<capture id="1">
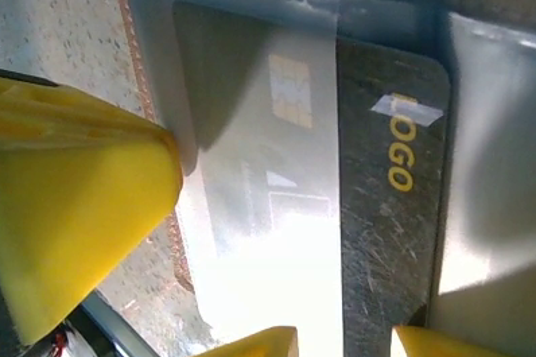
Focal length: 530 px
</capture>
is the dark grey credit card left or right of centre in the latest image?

right

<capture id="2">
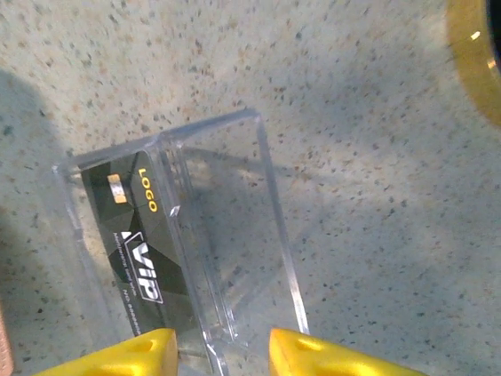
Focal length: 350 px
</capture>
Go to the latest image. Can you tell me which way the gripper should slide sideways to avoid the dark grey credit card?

right

